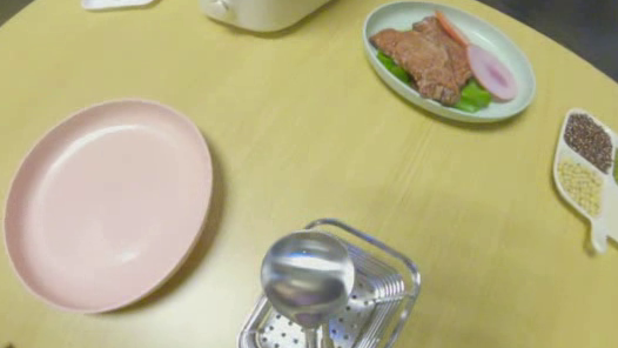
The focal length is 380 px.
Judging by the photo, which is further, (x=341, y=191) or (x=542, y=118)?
(x=542, y=118)

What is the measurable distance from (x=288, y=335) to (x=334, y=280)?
136 millimetres

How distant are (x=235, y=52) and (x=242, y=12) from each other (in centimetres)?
5.6

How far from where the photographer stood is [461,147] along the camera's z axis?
0.368m

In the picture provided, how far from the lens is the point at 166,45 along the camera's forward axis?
0.424 metres

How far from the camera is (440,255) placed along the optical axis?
1.027 ft

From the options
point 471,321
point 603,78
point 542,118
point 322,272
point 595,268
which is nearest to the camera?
point 322,272

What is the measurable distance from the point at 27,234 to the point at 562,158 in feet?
1.791

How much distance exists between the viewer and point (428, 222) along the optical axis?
328mm

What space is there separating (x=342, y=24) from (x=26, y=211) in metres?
0.422

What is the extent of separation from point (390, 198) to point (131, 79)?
1.044ft

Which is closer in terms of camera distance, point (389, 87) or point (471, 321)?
point (471, 321)

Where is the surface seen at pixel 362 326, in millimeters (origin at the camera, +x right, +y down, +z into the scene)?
(43, 137, 280)

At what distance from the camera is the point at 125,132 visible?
0.349 meters

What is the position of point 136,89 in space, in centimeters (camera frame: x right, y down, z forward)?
(-18.6, -11.6, 38.9)

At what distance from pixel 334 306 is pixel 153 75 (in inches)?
14.17

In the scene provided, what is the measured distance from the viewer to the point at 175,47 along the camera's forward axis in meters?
0.421

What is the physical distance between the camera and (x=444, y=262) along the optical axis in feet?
1.017

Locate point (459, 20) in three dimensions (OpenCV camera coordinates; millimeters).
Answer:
(189, -244, 445)

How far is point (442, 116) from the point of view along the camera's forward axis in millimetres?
386

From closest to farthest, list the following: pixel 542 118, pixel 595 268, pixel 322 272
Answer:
pixel 322 272 → pixel 595 268 → pixel 542 118

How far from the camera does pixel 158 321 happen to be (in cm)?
27.7
